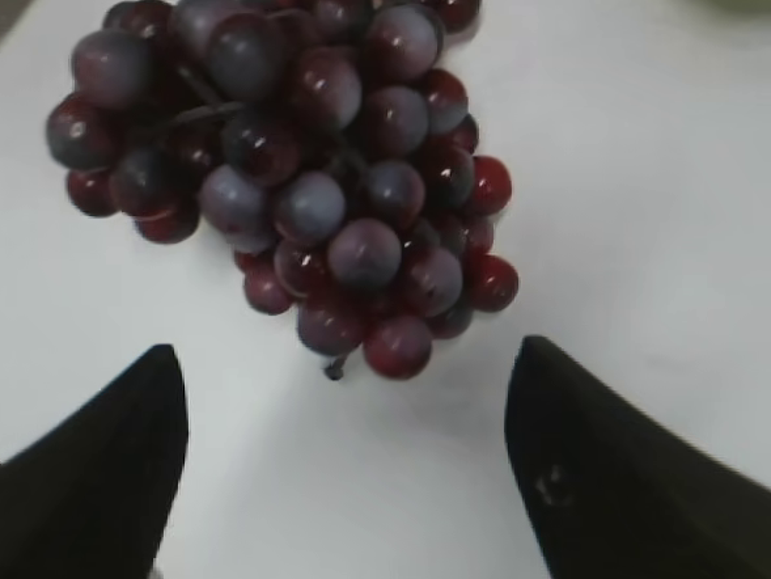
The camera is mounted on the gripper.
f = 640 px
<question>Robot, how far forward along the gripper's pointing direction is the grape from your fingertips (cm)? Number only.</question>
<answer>4.4</answer>
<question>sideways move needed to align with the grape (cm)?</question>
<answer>left: 0.7</answer>
